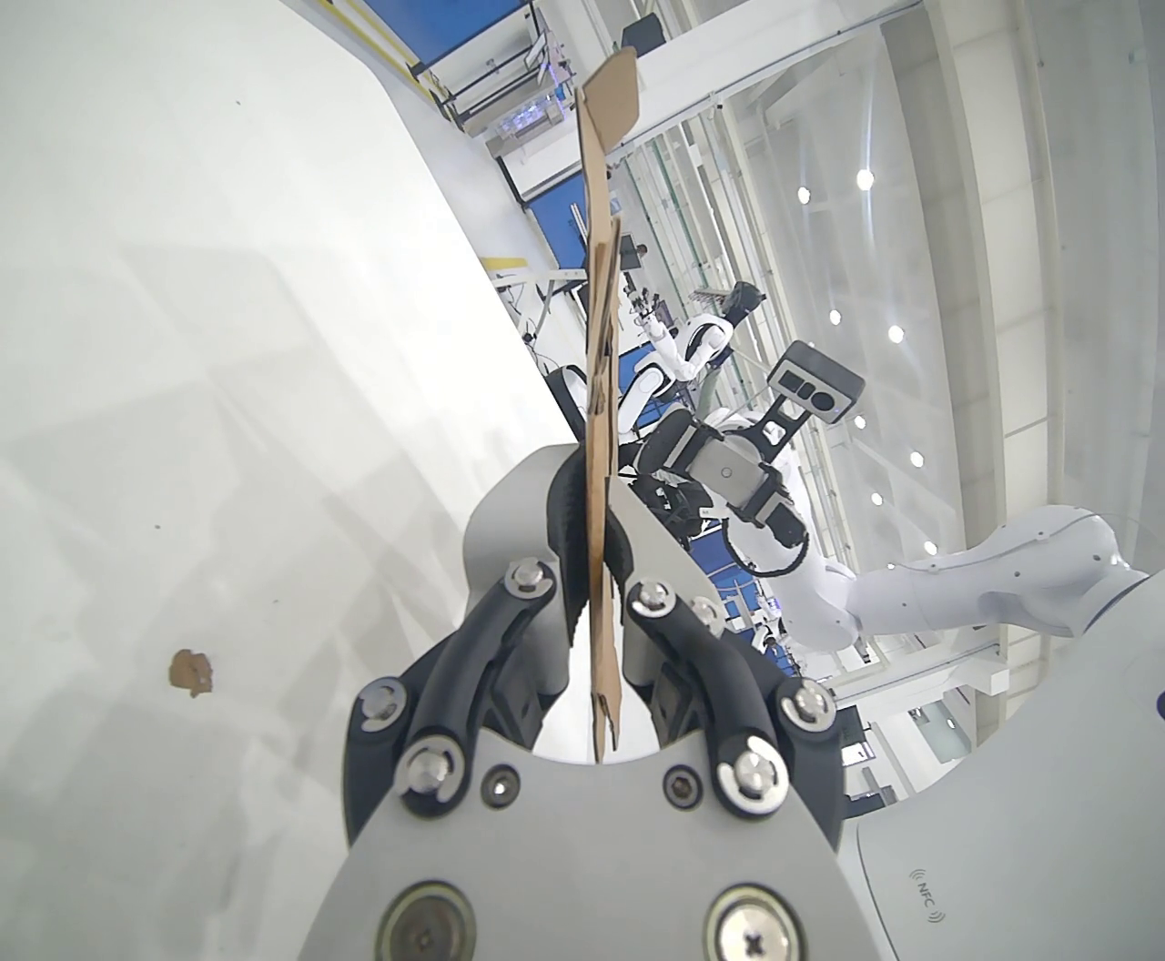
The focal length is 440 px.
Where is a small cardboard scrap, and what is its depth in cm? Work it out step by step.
Pixel: (192, 672)
Edge pixels: (190, 650), (190, 696)
Span in pixels = 696 - 650 = 46 px
Actual span ≈ 1.3 cm
Depth = focal length × actual span / span in pixels = 440 × 1.3 / 46 = 12.4 cm
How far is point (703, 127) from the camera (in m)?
5.042
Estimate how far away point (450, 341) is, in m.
0.387
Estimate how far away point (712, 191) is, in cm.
537.3
